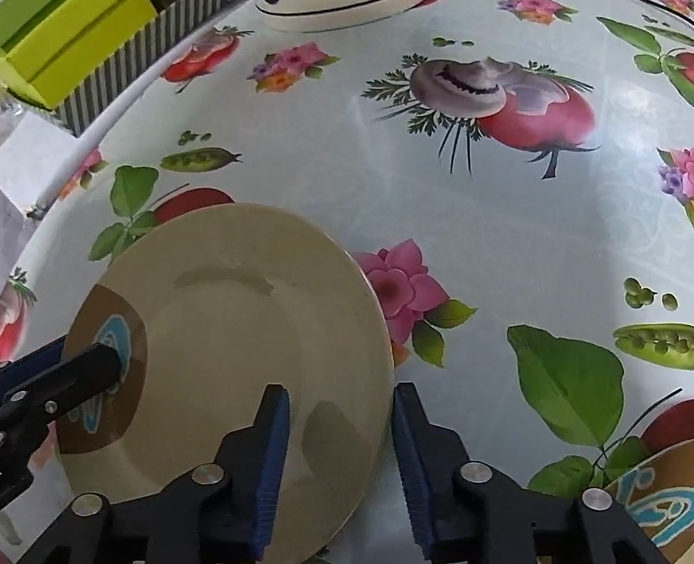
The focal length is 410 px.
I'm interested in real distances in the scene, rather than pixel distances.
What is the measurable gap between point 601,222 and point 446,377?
0.091 meters

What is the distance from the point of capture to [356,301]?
13.2 cm

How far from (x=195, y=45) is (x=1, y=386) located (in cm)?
28.7

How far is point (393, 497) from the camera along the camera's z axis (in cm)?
11.9

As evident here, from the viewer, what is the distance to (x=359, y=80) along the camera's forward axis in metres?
0.210

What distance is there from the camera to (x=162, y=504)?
0.063 metres

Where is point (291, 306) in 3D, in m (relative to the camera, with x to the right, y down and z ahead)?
(-0.020, 0.009, 0.146)

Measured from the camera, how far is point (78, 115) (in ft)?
0.884

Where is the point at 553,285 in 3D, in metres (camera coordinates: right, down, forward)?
(0.076, 0.001, 0.137)

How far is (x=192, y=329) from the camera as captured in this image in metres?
0.155

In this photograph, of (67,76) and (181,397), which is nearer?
(181,397)

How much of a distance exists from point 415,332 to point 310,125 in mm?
124

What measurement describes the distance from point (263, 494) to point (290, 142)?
0.558ft

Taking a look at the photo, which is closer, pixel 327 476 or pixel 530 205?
pixel 327 476

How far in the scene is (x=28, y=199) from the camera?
0.878ft

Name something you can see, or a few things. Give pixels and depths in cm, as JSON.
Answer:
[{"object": "floral tablecloth", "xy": [566, 211], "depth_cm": 14.8}]

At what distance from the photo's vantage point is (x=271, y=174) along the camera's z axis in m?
0.191

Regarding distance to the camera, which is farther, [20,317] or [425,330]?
[20,317]
